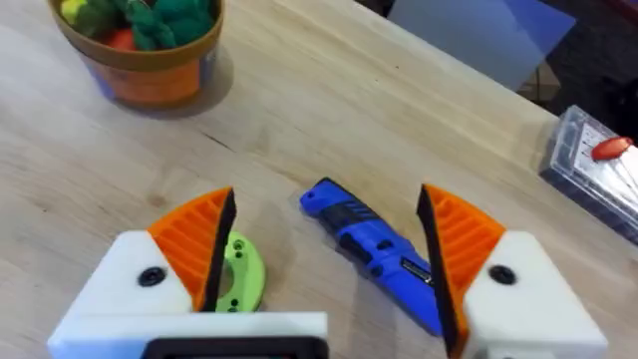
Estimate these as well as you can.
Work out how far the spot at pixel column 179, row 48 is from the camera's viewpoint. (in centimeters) 30.1 centimeters
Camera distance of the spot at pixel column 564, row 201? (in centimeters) 48.9 centimeters
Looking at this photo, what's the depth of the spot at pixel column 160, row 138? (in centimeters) 36.7 centimeters
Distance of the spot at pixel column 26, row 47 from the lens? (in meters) 0.367 meters
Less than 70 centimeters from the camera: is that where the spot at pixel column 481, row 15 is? No
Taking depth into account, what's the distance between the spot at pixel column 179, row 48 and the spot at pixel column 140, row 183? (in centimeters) 13.2 centimeters
